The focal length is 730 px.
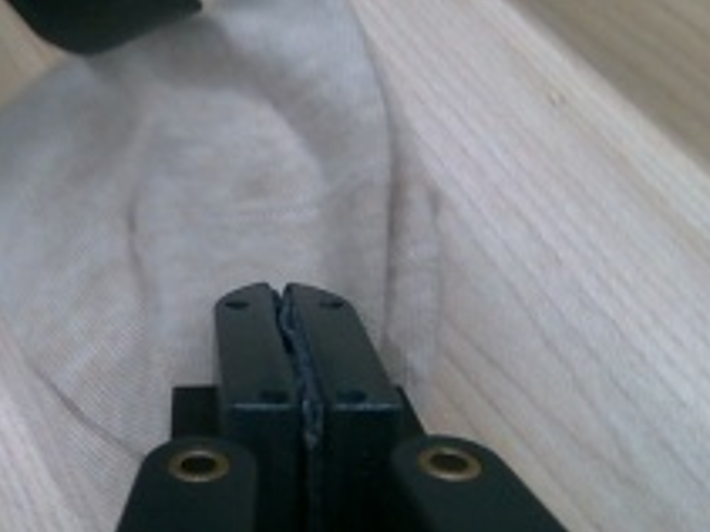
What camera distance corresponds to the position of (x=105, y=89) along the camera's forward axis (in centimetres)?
15.4

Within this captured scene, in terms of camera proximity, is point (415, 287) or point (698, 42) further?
point (698, 42)

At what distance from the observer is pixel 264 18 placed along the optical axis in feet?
0.518

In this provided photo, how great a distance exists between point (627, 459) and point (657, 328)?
2.4cm

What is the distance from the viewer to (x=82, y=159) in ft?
0.487

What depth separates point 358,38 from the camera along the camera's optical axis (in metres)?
0.157

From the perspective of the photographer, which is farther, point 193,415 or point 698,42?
point 698,42

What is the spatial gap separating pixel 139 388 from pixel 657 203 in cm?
10.1

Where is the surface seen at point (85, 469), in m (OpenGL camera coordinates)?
(-0.049, -0.037, -0.125)

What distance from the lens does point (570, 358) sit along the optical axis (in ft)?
0.446

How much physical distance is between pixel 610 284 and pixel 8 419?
11.3 centimetres

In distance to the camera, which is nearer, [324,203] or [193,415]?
[193,415]

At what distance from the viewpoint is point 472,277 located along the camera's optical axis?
141 mm

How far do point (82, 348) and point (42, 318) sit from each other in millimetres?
11

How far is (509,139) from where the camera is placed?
15.2cm

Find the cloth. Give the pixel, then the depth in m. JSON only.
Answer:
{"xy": [210, 176], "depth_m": 0.143}

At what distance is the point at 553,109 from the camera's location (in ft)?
0.506

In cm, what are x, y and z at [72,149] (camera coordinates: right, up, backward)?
(-6.0, 2.5, -14.9)
